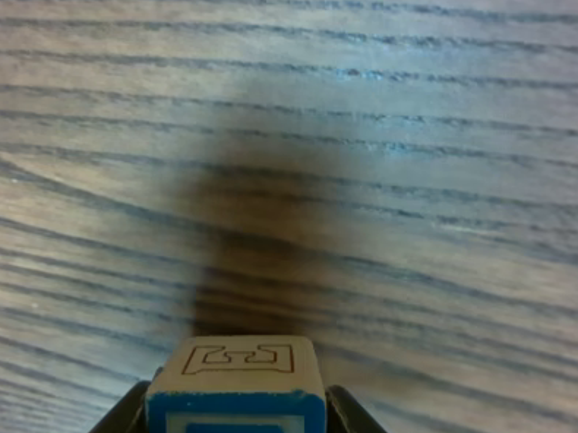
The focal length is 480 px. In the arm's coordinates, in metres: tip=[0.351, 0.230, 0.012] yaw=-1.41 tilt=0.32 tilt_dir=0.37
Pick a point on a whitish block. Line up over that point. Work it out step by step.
Whitish block: at (234, 397)
Spot straight below the gripper: (237, 410)
Gap right in the image ≈ 0.001 m
Gap up in the image ≈ 0.010 m
Image right, in the arm's axes = (cos(yaw), sin(yaw)) = (cos(-1.41), sin(-1.41)) = (0.160, -0.987)
Image up, in the arm's axes = (-sin(yaw), cos(yaw)) = (0.987, 0.160)
Move = gap right * image right + gap up * image up = 0.001 * (0.160, -0.987) + 0.010 * (0.987, 0.160) = (0.010, 0.001) m
Goal = tip + move = (0.351, 0.230) + (0.010, 0.001) = (0.361, 0.231) m
Length of the move = sqrt(0.010^2 + 0.001^2) = 0.010 m
Lined up to begin with (within 0.02 m)? 0.010 < 0.02, so yes
